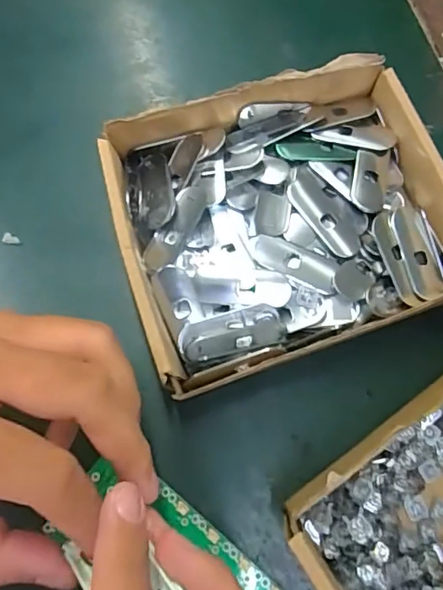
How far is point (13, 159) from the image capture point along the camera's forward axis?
315 mm

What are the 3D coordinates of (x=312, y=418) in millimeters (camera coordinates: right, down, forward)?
(49, 62, 279)

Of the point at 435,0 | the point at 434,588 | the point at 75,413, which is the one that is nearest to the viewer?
the point at 75,413

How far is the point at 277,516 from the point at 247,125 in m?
0.205

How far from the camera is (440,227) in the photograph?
261mm

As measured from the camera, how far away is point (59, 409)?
7.00 inches

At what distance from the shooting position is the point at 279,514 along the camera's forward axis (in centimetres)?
27.0

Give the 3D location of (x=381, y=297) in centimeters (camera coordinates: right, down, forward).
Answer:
(8.3, -0.1, 26.1)

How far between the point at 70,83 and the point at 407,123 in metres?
0.218

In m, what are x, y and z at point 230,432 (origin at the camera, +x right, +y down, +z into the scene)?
(0.006, 0.068, 0.279)

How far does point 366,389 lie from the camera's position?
0.279 metres

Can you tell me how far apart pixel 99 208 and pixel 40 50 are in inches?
4.99

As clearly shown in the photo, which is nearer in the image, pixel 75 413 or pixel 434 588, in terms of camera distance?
pixel 75 413

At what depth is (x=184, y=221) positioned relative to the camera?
0.264 metres

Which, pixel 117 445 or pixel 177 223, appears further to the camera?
pixel 177 223

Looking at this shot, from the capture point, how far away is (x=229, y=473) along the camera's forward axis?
27.6 cm

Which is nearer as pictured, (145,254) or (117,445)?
(117,445)

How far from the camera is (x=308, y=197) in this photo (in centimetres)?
27.3

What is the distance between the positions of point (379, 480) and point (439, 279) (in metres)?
0.104

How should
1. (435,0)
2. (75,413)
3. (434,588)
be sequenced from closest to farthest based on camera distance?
1. (75,413)
2. (434,588)
3. (435,0)

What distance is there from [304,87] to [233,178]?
67 mm

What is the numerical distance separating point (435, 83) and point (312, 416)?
23.4 centimetres

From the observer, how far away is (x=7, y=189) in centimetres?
31.0
